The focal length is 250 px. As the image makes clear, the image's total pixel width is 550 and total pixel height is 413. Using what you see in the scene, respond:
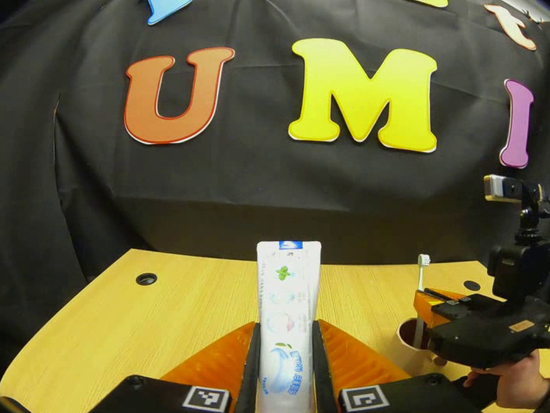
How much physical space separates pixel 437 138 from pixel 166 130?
2.044ft

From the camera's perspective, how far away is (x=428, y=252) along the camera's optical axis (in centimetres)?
52.5

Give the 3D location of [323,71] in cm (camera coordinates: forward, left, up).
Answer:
(46.0, -9.9, 33.8)

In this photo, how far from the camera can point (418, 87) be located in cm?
43.0

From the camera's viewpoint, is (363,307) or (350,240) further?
(350,240)

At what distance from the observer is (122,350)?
26.0cm

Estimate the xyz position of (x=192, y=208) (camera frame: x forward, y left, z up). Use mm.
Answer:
(531, 185, -2)

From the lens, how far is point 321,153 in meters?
0.51

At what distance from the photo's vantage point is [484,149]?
432mm

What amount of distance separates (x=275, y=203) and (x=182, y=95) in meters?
0.37

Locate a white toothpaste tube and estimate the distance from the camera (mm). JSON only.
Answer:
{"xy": [288, 326], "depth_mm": 117}

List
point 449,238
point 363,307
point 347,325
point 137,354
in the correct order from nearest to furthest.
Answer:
point 137,354
point 347,325
point 363,307
point 449,238

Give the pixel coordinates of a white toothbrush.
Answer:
(422, 279)

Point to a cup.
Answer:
(409, 338)

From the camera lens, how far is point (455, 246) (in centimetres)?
51.3

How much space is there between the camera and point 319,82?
0.47 meters

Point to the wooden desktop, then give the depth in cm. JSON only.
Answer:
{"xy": [160, 326], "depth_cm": 32.9}

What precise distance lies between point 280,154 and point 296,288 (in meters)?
0.43

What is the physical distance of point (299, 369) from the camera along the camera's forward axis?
10.2 centimetres

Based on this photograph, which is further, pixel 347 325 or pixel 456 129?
pixel 456 129

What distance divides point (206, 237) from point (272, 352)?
0.47 meters
